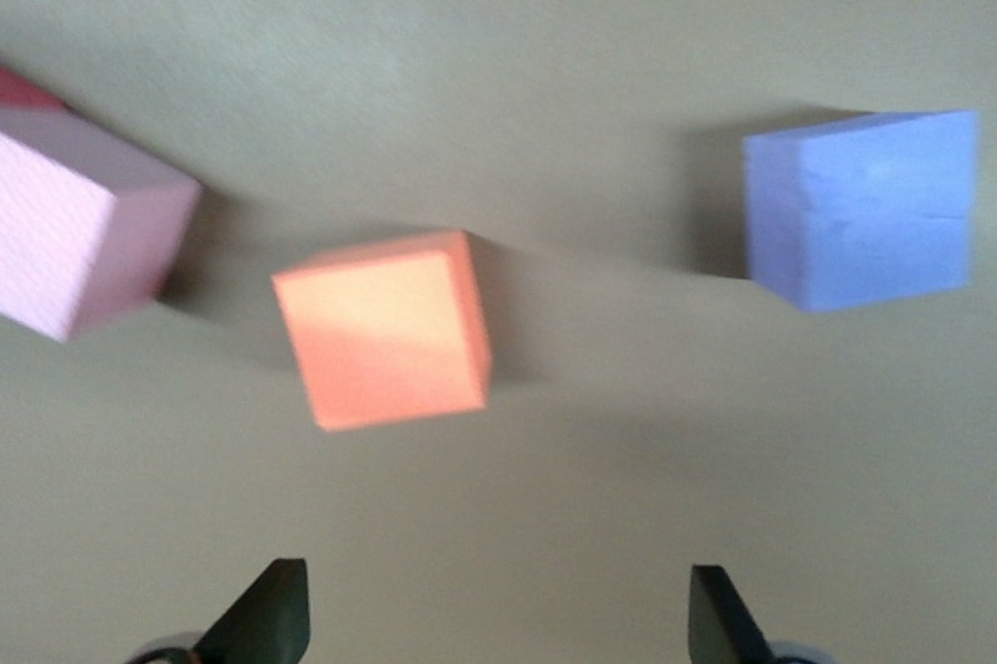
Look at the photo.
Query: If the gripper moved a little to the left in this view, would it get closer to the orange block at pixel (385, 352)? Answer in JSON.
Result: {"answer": "yes"}
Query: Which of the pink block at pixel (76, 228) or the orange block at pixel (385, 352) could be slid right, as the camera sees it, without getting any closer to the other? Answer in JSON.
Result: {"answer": "the orange block"}
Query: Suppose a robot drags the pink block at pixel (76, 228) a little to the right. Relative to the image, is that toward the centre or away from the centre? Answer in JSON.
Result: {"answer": "toward the centre"}
